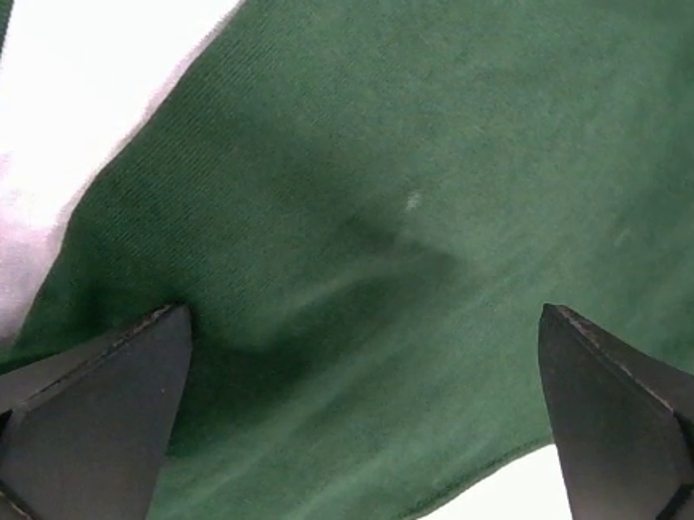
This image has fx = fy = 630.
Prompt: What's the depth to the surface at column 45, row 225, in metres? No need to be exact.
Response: 0.13 metres.

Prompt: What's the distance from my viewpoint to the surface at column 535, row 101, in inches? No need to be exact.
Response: 6 inches.

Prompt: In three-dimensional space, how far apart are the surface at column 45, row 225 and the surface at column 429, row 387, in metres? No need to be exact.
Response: 0.12 metres.

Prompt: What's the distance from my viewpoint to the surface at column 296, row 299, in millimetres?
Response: 158 millimetres.

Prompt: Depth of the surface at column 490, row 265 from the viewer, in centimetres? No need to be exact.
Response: 18 centimetres.

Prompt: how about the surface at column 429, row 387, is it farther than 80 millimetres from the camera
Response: Yes.

